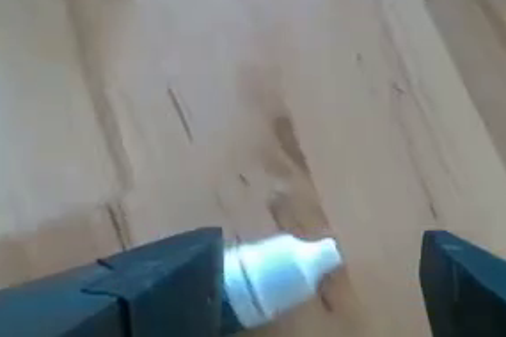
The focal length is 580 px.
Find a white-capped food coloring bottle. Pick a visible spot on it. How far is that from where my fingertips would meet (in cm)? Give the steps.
Where the fingertips would meet: pixel (331, 249), depth: about 10.9 cm
White-capped food coloring bottle: pixel (274, 274), depth: about 12.9 cm
Ahead = object depth - fingertip depth = 12.9 - 10.9 = 2.0 cm
Right of the fingertips: about -1.1 cm
Down from the fingertips: about 0.9 cm
Straight-line distance = sqrt(ahead^2 + right^2 + down^2) = sqrt(2.0^2 + (-1.1)^2 + 0.9^2) = 2.5 cm
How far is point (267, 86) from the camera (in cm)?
15.5
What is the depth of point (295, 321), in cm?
13.8
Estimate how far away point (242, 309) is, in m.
0.130
